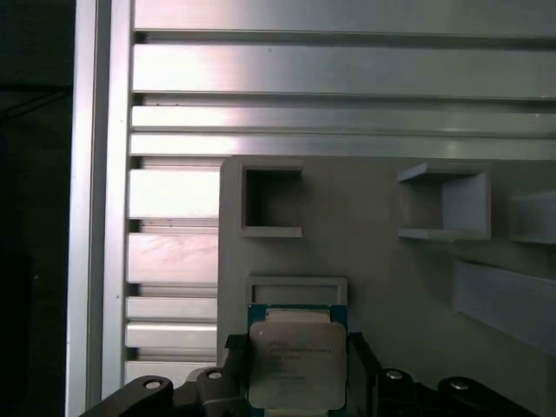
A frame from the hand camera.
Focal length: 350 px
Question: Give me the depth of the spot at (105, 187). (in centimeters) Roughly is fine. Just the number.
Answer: 22

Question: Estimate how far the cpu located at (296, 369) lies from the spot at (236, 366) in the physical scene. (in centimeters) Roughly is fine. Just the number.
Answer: 3

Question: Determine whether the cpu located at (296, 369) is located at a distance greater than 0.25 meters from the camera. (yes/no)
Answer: no

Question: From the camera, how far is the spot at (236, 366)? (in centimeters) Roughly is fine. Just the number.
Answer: 13

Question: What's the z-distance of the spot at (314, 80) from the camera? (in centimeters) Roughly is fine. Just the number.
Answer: 22

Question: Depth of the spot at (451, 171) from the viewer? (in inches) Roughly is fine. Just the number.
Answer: 7

